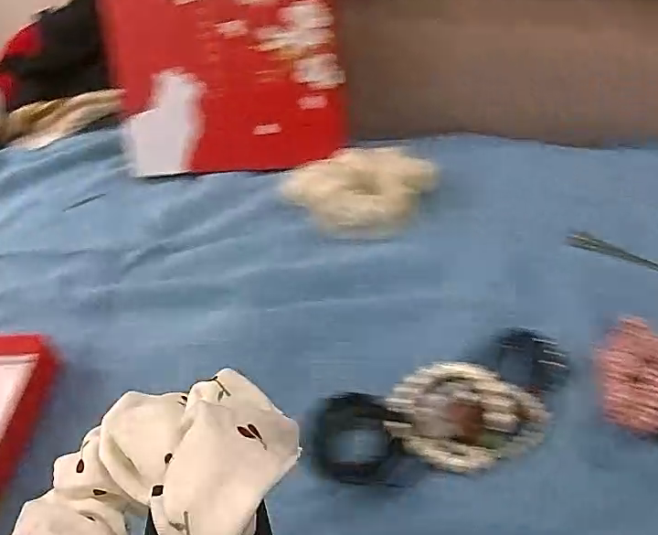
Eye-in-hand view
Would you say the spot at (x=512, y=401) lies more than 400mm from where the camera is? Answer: no
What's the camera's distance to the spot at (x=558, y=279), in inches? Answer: 14.8
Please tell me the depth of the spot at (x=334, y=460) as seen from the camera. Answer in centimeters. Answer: 29.6
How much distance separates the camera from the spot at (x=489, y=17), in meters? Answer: 0.523
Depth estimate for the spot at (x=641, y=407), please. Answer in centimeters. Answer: 25.5
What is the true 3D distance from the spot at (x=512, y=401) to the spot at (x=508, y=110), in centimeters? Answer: 36.8
